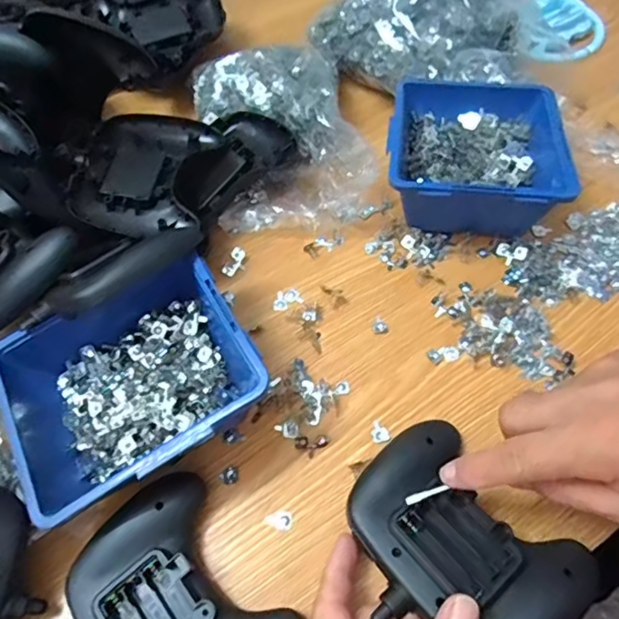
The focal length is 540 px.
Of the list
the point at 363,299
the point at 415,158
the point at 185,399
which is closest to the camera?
the point at 185,399

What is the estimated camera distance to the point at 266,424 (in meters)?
0.342

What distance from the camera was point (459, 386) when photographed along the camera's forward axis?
1.151 ft

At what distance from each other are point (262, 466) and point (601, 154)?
0.364m

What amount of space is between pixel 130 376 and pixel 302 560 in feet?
0.496

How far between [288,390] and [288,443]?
3.5cm

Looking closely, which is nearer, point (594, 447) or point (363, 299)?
point (594, 447)

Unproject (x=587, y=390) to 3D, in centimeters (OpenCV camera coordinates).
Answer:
(12.2, 3.6, 23.8)

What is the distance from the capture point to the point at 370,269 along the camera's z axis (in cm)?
40.1

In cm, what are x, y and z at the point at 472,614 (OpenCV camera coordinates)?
(7.4, 13.9, 24.7)

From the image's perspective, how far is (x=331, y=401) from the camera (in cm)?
34.7

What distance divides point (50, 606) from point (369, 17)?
0.465 meters

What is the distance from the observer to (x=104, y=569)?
0.942 ft

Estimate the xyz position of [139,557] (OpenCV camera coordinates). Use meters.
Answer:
(-0.090, 0.130, 0.285)

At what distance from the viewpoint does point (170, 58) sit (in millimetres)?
471

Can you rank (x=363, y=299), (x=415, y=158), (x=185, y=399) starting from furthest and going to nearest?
(x=415, y=158) → (x=363, y=299) → (x=185, y=399)

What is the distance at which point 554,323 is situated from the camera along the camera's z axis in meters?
0.369

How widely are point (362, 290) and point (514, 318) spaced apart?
0.346ft

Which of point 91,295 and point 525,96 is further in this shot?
point 525,96

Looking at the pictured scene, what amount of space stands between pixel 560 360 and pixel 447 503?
0.128m

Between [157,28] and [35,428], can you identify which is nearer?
[35,428]

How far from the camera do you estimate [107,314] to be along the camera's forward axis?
382 mm

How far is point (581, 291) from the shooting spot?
381mm
